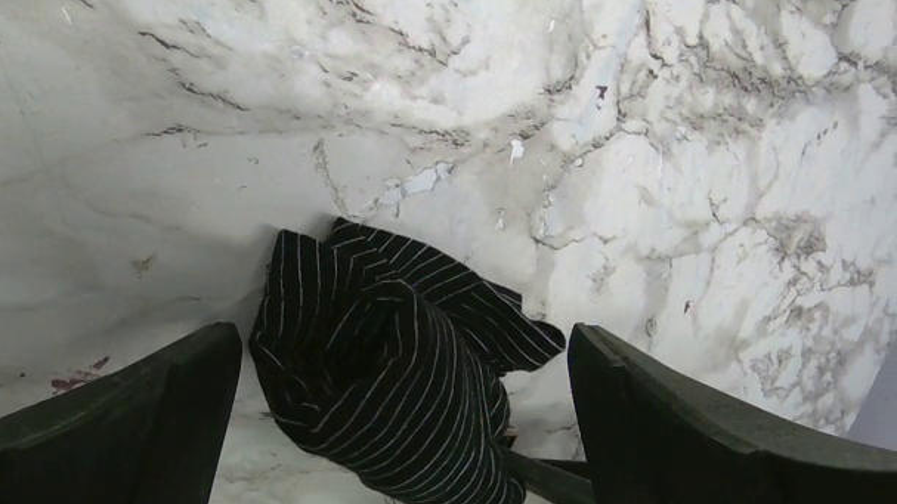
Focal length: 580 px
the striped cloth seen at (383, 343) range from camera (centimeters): 16.1
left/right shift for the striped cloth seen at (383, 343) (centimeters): left 0.6
